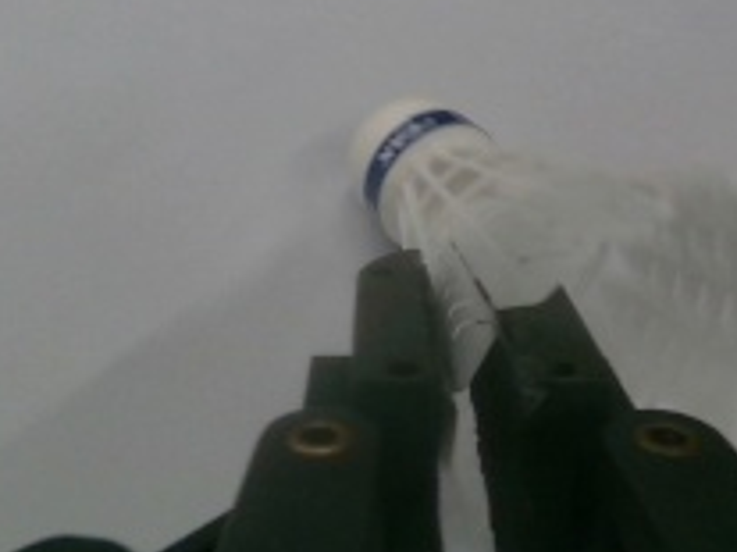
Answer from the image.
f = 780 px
The z-distance from the camera to the point at (x=322, y=158) is 16.3 cm.
Measured from the camera, the point at (x=133, y=268) is 13.8 cm away.
The distance between the camera and the point at (x=137, y=151) comes out to 15.4 cm.
The point at (x=396, y=48) is at a depth of 19.1 cm.
The scene depth at the point at (x=283, y=389) is 13.0 cm.
The vector from the point at (x=735, y=8) to the point at (x=283, y=389) has a length of 19.3 cm.
The actual distance between the point at (x=133, y=268) and the point at (x=396, y=48) is close to 9.1 cm.
Comparing how far the point at (x=311, y=97) and the point at (x=735, y=8) are from the camera, the farther is the point at (x=735, y=8).
